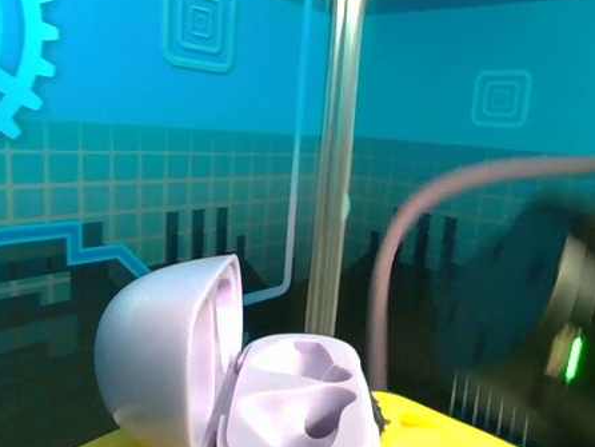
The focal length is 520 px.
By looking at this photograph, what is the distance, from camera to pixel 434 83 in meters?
0.773

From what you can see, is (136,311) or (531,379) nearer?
(136,311)

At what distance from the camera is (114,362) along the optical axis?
62 millimetres

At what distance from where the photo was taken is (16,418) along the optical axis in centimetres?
55.0

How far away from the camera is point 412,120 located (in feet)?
2.623

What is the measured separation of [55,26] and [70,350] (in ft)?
1.153

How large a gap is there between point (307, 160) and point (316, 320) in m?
0.285

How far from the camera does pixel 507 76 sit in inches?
27.81

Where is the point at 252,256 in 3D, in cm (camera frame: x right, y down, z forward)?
(-6.9, 5.1, 79.5)

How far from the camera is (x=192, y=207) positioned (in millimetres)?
692

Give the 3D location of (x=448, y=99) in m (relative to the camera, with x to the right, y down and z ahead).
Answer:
(0.220, -0.180, 0.762)

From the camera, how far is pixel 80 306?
590 millimetres

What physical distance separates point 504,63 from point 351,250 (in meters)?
0.373

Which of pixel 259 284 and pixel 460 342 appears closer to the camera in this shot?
pixel 460 342

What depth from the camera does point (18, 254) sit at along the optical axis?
52.7 centimetres

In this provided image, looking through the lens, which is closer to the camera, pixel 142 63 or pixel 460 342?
pixel 460 342
